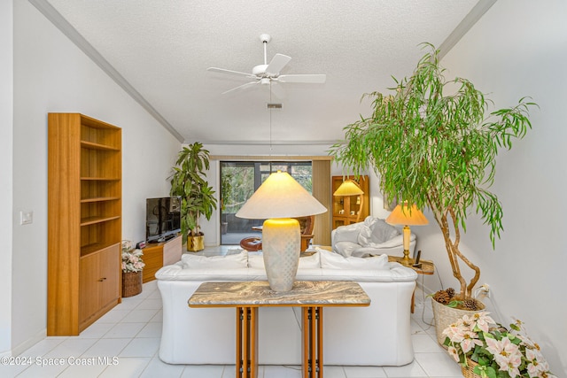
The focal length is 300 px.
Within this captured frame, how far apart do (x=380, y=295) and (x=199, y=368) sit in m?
1.40

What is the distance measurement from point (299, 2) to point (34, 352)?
136 inches

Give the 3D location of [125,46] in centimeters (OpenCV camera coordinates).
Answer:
(-164, -148, 311)

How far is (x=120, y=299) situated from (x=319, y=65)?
348cm

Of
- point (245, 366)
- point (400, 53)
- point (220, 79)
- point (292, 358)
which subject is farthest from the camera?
point (220, 79)

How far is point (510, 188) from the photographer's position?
7.17 feet

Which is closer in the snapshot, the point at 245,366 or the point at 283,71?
the point at 245,366

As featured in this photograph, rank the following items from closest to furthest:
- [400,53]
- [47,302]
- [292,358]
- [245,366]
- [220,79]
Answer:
[245,366] < [292,358] < [47,302] < [400,53] < [220,79]

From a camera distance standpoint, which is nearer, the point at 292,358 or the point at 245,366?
the point at 245,366

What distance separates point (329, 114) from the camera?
5.23 meters

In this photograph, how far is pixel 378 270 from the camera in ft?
7.29

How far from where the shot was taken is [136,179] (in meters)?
4.38

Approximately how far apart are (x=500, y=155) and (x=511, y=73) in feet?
1.95

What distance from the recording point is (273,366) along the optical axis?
2.18 meters

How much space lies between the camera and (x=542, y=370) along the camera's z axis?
5.43 feet

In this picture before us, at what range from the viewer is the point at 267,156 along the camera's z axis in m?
7.01

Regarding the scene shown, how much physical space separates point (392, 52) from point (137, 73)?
9.82 ft

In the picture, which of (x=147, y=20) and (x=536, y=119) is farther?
(x=147, y=20)

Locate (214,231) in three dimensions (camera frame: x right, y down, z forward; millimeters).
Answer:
(-1599, 991, 7000)

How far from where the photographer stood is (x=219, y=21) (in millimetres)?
2646

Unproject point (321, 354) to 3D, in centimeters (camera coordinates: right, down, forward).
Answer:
(24, 104, 189)

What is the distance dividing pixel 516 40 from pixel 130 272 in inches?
169

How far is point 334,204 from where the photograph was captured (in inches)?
280
